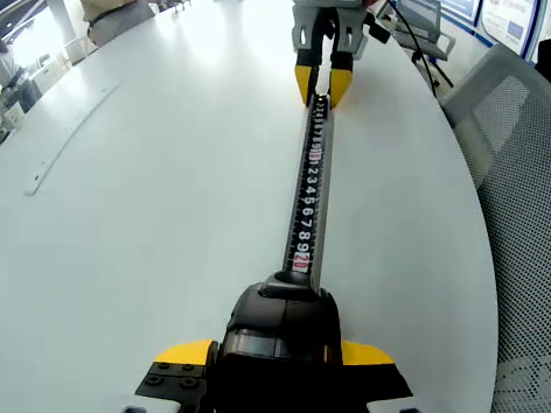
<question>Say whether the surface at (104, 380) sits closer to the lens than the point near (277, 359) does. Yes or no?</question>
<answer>no</answer>
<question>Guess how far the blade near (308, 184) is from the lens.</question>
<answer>20.8 centimeters</answer>
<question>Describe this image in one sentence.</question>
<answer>A wrist camera looks down at a white table where a black tape measure has its dark blade pulled out toward a second gripper with yellow fingertips.</answer>
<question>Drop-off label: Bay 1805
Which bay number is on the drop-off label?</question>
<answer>It's bay 1805.</answer>
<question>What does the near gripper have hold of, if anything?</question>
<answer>It's at the black tape measure body, between its yellow fingers.</answer>
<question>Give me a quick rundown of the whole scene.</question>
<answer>Two grippers with yellow fingertips are working with a black tape measure over a white table, one at the body and the other at the far end of the extended blade. A thin pale strip lies on the left side of the table. Grey mesh chairs are on the right, and part of a person shows at the top left.</answer>
